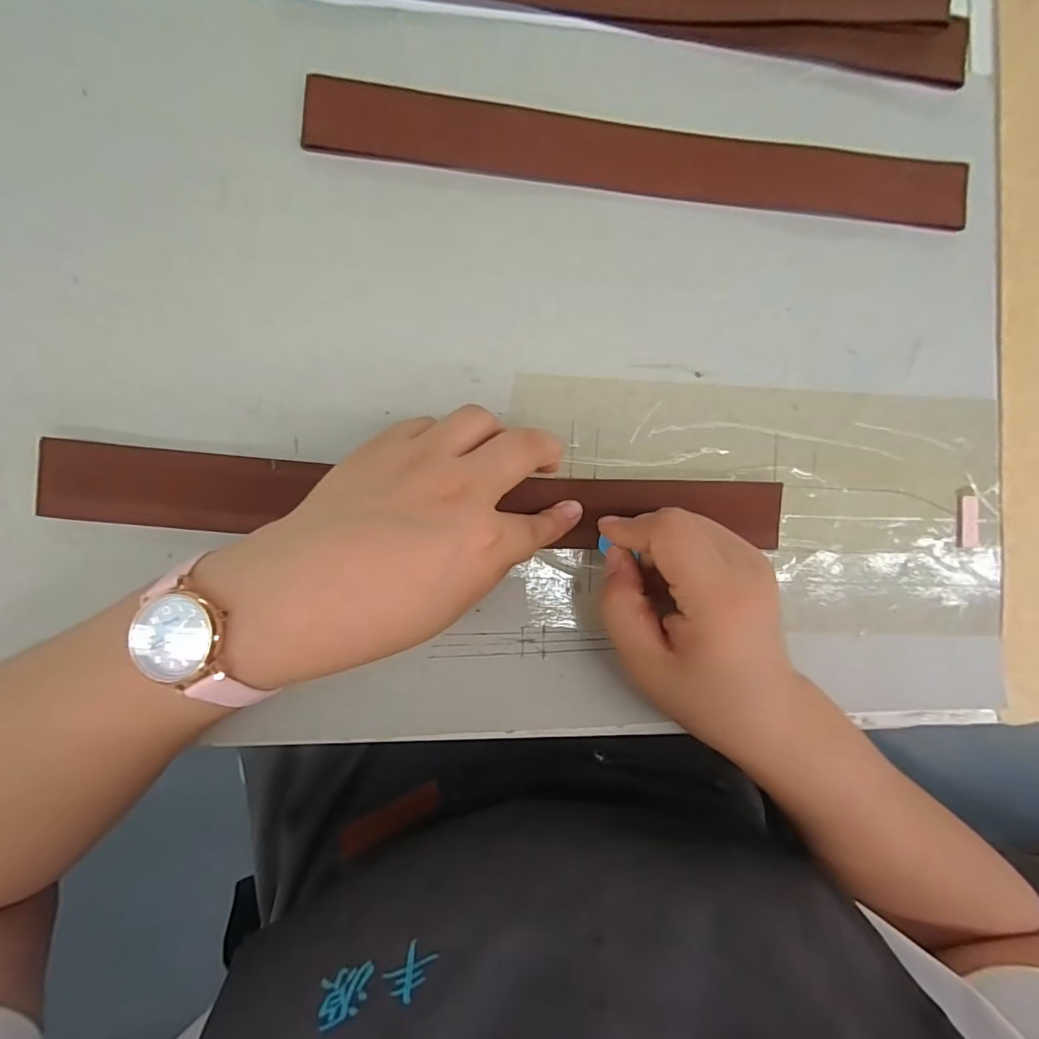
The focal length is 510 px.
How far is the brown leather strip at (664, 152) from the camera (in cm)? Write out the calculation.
Endpoints: (303, 110), (966, 202)
True size ≈ 35.8 cm
Apparent size = √((966 - 303)² + (202 - 110)²) = 669 px
Depth = focal length · true size / apparent size = 510 · 35.8 / 669 = 27.3 cm
